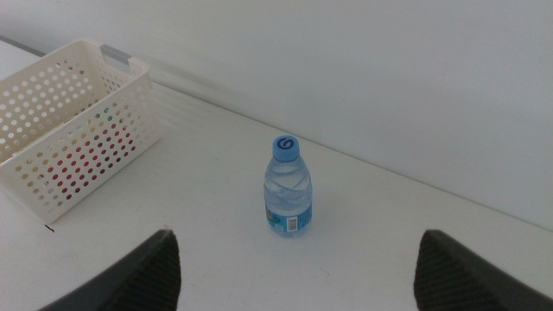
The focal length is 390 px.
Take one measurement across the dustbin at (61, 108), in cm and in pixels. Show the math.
True size ≈ 21.6 cm
Edges: (29, 66), (113, 175)
Size in the image = sqrt((113 - 29)^2 + (175 - 66)^2) = 138 px
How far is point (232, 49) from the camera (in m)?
0.645
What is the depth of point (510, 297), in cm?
7.8
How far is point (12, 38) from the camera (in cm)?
105.3
